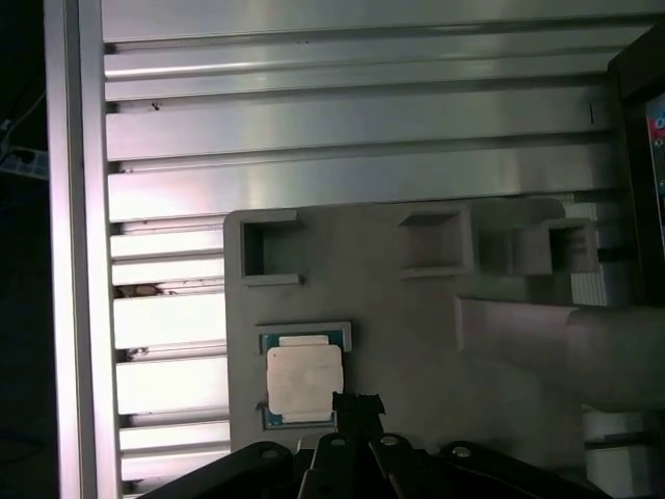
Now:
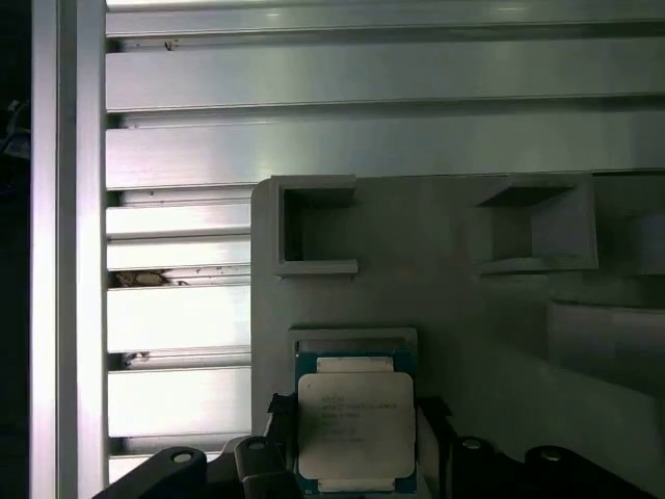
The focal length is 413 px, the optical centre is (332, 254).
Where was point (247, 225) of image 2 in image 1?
[221, 246]
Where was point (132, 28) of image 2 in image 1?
[126, 93]
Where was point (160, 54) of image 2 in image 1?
[149, 113]
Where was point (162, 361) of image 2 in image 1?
[158, 354]
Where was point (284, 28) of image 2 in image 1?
[245, 90]
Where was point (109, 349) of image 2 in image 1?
[116, 347]
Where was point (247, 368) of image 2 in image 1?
[224, 357]
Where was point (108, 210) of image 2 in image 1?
[112, 238]
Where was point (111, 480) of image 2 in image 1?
[122, 448]
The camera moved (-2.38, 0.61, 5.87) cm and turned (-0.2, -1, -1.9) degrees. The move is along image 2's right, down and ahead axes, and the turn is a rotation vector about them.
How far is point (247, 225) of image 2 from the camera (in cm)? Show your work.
In image 1: (221, 246)
Lens distortion: small
With the camera's turn undone = (221, 246) rotated by (0.2, 1, 1.9) degrees = (229, 241)
Parallax in x = 229 - 247 = -18 px
Pixels from centre = 229 - 332 = -103 px
Depth = (focal length · move right - pixels from centre · move ahead) / parallax = (413 · (-2.38) - (-103) · 5.87) / (-18) = (-982.94 - (-604.61)) / (-18) = -378.33 / (-18) = 21.0 cm
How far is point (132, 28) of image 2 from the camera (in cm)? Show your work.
In image 1: (126, 93)
Lens distortion: small
With the camera's turn undone = (126, 93) rotated by (0.2, 1, 1.9) degrees = (140, 86)
Parallax in y = 86 - 28 = 58 px
Pixels from centre = 86 - 254 = -168 px
Depth = (focal length · move down - pixels from centre · move ahead) / parallax = (413 · 0.61 - (-168) · 5.87) / 58 = (251.93 - (-986.16)) / 58 = 1238.09 / 58 = 21.3 cm
